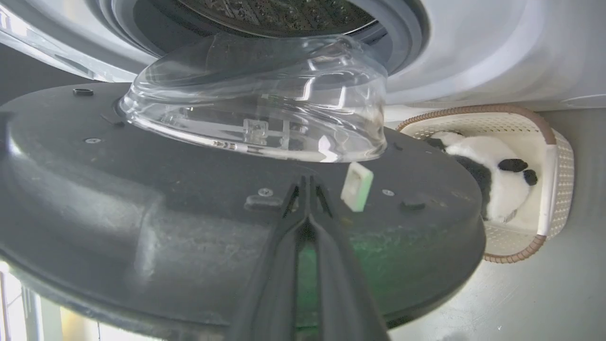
Operator: Tell me: the spot at pixel (531, 305) or the spot at pixel (427, 32), which is nearer the camera?
Robot: Looks like the spot at pixel (427, 32).
Operator: The spot at pixel (179, 29) is it farther from camera than the spot at pixel (537, 144)? Yes or no?
Robot: No.
Operator: Guess how far the spot at pixel (93, 53) is from the lens. I need it in cm.
Robot: About 28.4 centimeters.
Operator: Estimate how far from the lens the spot at pixel (474, 132) is. I need it in cm.
Robot: Roughly 44.1 centimeters from the viewpoint.
Operator: What is the depth value of the spot at pixel (501, 174) (cm)?
Robot: Depth: 36.1 centimeters.
